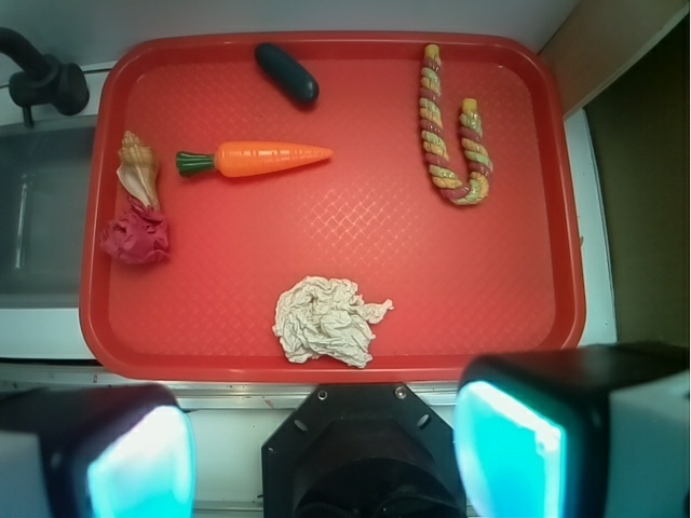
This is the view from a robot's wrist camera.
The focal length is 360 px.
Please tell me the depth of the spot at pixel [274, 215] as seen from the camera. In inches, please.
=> 11.9 in
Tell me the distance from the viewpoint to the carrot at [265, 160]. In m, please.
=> 0.288 m
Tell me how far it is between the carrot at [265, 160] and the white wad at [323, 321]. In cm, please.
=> 13.7 cm
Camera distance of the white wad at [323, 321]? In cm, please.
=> 27.0 cm
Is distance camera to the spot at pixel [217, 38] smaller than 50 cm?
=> yep
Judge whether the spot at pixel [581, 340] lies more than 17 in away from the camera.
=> nope
